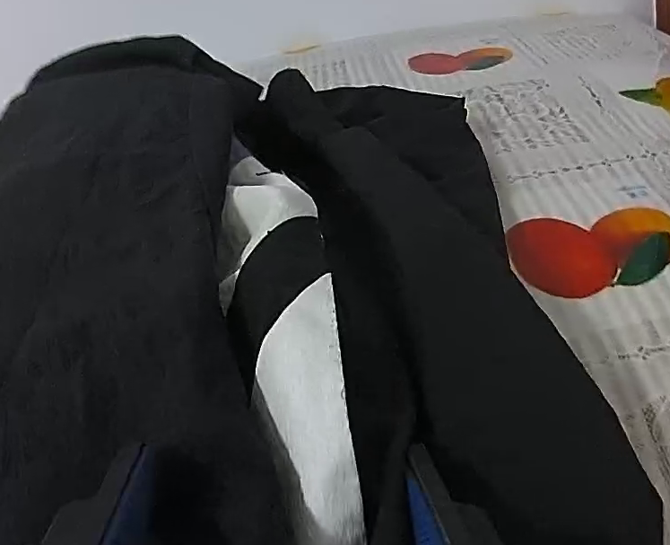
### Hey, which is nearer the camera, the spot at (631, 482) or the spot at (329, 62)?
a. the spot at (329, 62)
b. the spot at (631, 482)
b.

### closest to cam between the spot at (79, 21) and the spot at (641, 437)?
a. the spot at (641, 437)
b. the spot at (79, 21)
a.

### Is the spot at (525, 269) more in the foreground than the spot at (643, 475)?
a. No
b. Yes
a.

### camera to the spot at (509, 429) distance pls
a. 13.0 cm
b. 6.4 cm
a.

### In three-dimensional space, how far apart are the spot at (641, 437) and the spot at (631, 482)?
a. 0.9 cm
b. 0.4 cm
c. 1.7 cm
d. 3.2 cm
d.

